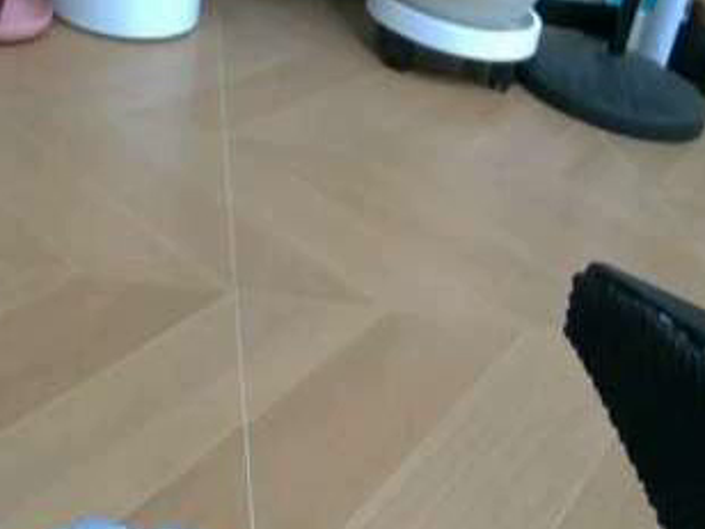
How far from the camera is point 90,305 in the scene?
2.767ft

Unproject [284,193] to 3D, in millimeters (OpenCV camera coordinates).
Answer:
(-109, -83, 1162)

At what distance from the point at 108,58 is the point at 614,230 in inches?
37.09

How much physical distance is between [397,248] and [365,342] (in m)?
0.216

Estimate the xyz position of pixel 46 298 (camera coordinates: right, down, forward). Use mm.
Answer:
(-362, 31, 833)

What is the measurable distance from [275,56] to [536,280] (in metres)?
0.733

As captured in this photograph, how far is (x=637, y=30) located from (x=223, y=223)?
1392 millimetres

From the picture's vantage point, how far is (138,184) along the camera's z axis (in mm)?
1083

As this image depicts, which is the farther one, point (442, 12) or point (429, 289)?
point (442, 12)

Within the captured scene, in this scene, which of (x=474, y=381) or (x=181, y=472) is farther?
(x=474, y=381)

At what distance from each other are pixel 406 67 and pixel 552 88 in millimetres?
310

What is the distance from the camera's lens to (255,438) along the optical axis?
758mm

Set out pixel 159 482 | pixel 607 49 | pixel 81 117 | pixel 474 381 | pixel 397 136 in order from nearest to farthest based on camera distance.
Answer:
pixel 159 482 < pixel 474 381 < pixel 81 117 < pixel 397 136 < pixel 607 49

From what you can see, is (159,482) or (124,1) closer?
(159,482)

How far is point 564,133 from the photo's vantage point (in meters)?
1.607

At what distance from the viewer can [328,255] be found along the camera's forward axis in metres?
1.059

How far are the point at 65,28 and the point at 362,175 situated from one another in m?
0.700

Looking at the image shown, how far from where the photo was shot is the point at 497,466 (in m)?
0.823

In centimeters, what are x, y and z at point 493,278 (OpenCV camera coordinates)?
(19.3, 1.5, 111.2)

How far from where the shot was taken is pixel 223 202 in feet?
3.588

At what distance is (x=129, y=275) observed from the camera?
90.9cm

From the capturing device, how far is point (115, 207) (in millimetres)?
1017

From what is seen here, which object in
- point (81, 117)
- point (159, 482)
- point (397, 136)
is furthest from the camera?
point (397, 136)
